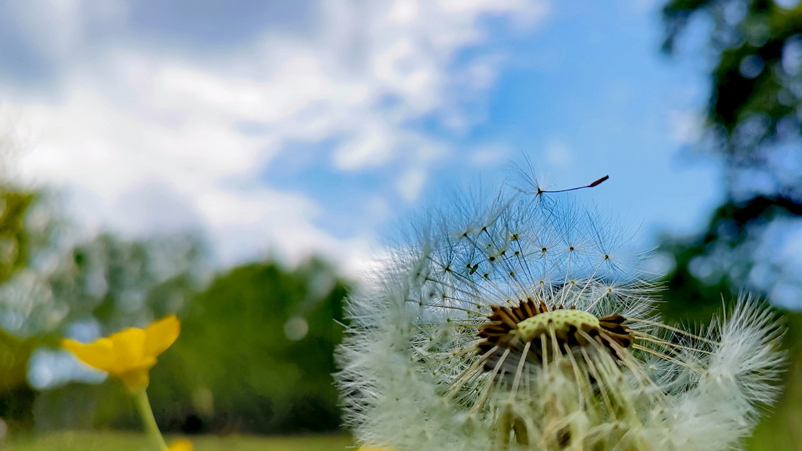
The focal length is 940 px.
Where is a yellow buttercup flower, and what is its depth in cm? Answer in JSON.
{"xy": [129, 351], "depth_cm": 19.3}
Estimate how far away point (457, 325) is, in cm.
19.4
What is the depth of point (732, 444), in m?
0.17
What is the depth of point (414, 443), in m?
0.18
